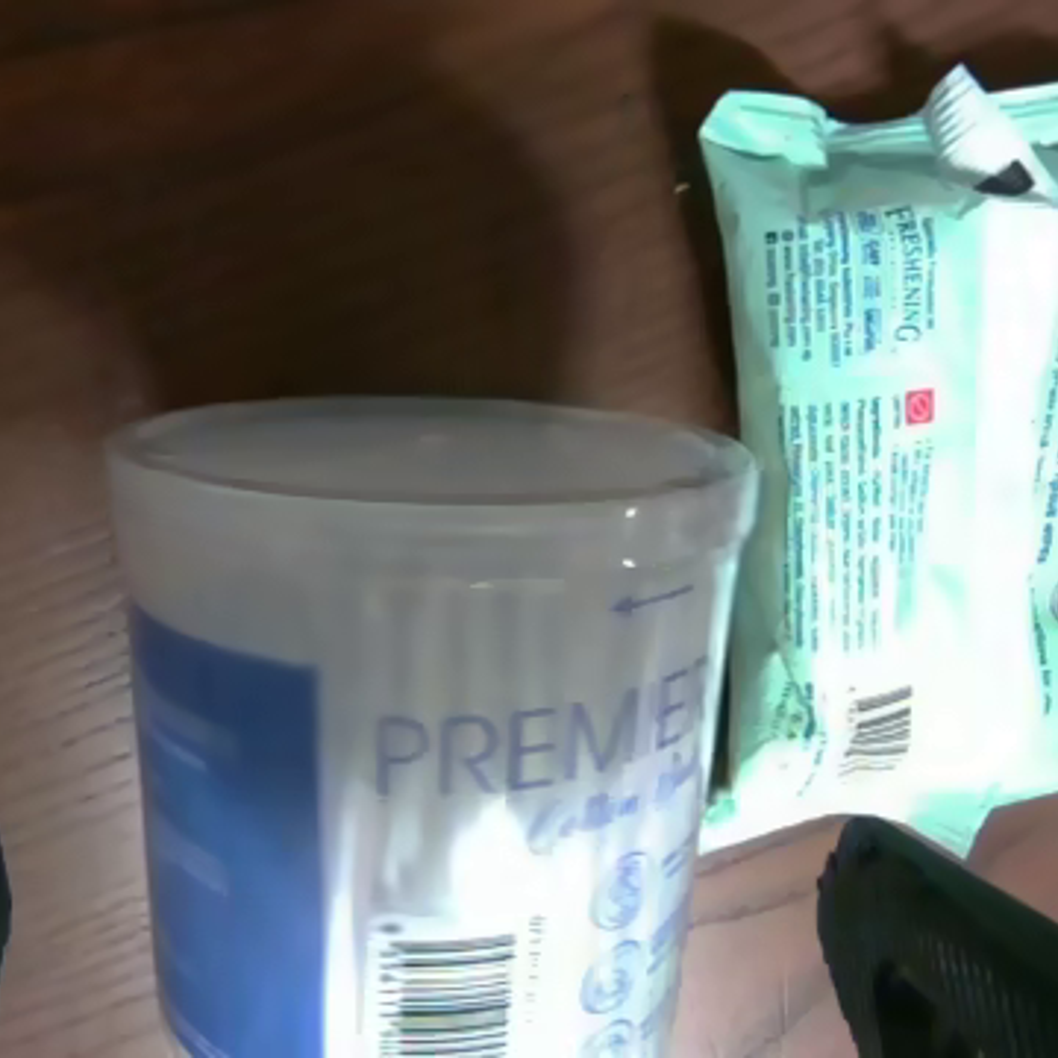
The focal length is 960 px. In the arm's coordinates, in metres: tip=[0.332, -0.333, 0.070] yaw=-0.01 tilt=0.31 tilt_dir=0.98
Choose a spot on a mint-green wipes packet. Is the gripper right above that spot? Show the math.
Mint-green wipes packet: at (956, 445)
Spot straight below the gripper: (408, 867)
Gap right in the picture: about 0.091 m
Gap up in the picture: about 0.038 m
Picture right, in the arm's axes = (cos(yaw), sin(yaw)) = (cos(-0.01), sin(-0.01)) = (1.000, -0.010)
Picture up, in the arm's axes = (-sin(yaw), cos(yaw)) = (0.010, 1.000)
Move = gap right * picture right + gap up * picture up = 0.091 * (1.000, -0.010) + 0.038 * (0.010, 1.000) = (0.091, 0.037) m
Target = tip + move = (0.332, -0.333) + (0.091, 0.037) = (0.423, -0.296) m
Length of the move = sqrt(0.091^2 + 0.037^2) = 0.098 m
Lined up (within 0.02 m)? 0.098 >= 0.02, so no
